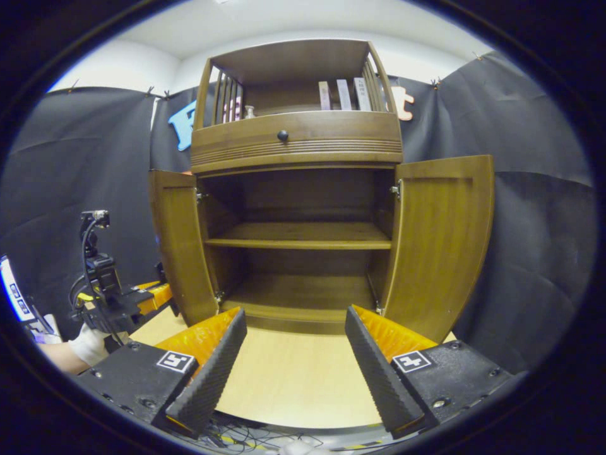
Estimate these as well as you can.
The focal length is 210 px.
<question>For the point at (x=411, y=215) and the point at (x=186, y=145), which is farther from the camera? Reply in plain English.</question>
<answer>Comparing the point at (x=411, y=215) with the point at (x=186, y=145), the object at greater depth is the point at (x=186, y=145).</answer>
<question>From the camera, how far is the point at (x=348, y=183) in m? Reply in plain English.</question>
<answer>The point at (x=348, y=183) sits 0.813 m from the camera.</answer>
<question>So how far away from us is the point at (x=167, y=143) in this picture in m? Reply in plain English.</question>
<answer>Along the camera's viewing axis, the point at (x=167, y=143) is 0.880 m out.</answer>
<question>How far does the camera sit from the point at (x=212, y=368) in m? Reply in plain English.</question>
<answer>The distance between the lens and the point at (x=212, y=368) is 0.067 m.</answer>
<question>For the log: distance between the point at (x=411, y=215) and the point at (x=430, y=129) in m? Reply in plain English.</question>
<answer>The distance of the point at (x=411, y=215) from the point at (x=430, y=129) is about 0.919 m.</answer>
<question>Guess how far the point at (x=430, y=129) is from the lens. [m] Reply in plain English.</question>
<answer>In this image, the depth of the point at (x=430, y=129) is roughly 0.858 m.</answer>
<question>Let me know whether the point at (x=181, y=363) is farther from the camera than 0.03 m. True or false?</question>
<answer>true</answer>
